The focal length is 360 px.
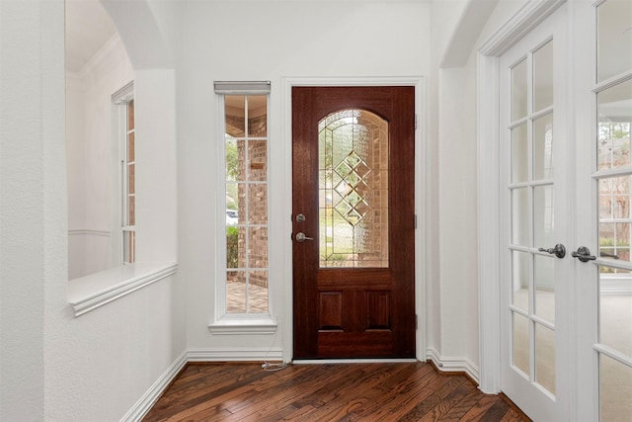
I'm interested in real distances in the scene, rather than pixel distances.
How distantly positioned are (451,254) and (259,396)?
1544 mm

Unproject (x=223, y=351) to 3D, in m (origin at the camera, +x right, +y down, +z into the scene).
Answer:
(-0.68, 1.03, 2.62)

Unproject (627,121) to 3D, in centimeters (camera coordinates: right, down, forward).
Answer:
(117, -34, 133)

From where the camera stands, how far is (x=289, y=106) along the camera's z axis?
8.56 ft

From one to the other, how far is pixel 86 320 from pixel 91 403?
0.37 metres

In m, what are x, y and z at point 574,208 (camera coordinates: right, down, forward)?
(1.13, -0.01, 1.56)

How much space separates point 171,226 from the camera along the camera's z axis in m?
2.42

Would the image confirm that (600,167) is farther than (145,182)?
No

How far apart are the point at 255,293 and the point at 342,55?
190 cm

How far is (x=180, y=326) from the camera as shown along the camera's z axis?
2.51 meters

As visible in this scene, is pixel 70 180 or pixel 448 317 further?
pixel 70 180

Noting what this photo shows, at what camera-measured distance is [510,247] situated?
2043mm

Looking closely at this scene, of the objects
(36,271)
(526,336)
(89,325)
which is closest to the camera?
(36,271)

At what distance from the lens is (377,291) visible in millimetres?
2635

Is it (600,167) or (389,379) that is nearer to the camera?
(600,167)

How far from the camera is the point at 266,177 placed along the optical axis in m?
2.74

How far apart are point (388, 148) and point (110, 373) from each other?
2.16 meters

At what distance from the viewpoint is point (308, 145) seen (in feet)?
8.57

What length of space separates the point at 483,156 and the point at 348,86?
3.53 feet

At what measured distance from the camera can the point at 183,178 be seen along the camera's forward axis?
2.57 m

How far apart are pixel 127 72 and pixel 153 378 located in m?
2.52

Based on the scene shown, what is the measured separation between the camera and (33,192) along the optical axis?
1.24 meters

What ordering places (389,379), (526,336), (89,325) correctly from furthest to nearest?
(389,379), (526,336), (89,325)
